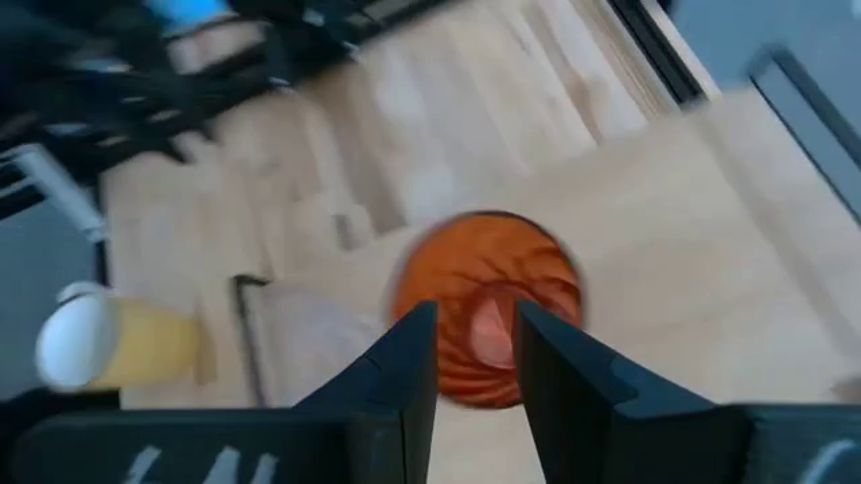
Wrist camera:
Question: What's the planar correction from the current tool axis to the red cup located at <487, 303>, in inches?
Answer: Shift 0.4 in to the right and 1.6 in down.

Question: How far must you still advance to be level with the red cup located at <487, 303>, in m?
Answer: Roughly 0.080 m ahead of the tips.

